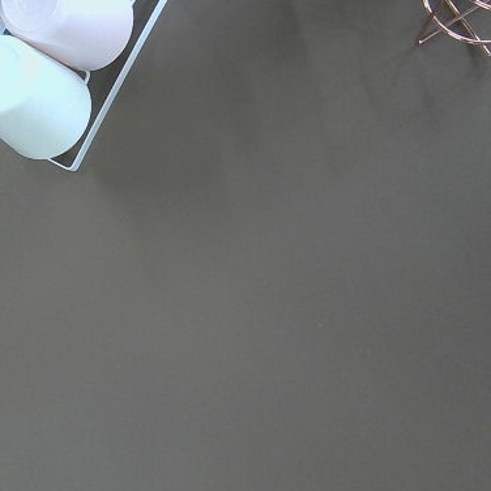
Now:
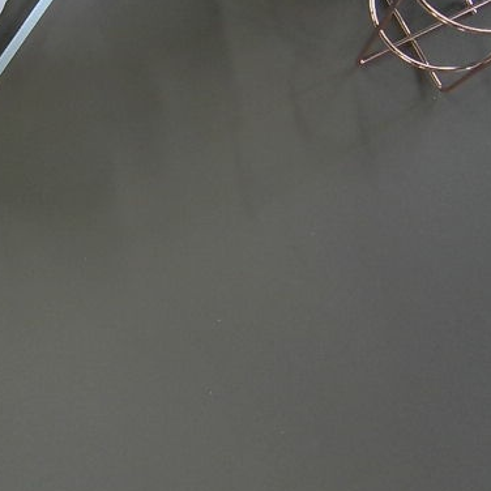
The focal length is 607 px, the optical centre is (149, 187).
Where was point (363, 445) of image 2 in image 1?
[452, 356]
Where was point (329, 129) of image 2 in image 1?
[397, 101]
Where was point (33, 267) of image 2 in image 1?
[164, 237]
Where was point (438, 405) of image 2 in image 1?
out of view
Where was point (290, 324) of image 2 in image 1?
[380, 264]
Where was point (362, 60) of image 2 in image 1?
[420, 40]
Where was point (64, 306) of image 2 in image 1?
[192, 266]
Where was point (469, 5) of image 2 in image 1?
out of view
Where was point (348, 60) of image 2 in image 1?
[407, 42]
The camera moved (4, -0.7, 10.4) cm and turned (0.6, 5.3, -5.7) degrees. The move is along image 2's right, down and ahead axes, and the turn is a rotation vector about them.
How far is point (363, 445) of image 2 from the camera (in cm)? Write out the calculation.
Match in image 1: (452, 356)
Lens distortion: small
Corrected for the turn = (452, 356) rotated by (-0.6, -5.3, 5.7) degrees = (368, 382)
Shift in y = 382 - 445 = -63 px
Pixels from centre = 382 - 187 = 195 px
Depth = (focal length × move down - pixels from centre × move ahead) / shift = (607 × (-0.7) - 195 × 10.4) / (-63) = (-424.9 - 2028) / (-63) = -2452.9 / (-63) = 38.9 cm
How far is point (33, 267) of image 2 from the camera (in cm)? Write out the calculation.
Match in image 1: (164, 237)
Lens distortion: small
Corrected for the turn = (164, 237) rotated by (-0.6, -5.3, 5.7) degrees = (102, 242)
Shift in x = 102 - 33 = 69 px
Pixels from centre = 102 - 149 = -47 px
Depth = (focal length × move right - pixels from centre × move ahead) / shift = (607 × 4 - (-47) × 10.4) / 69 = (2428 - (-488.8)) / 69 = 2916.8 / 69 = 42.3 cm
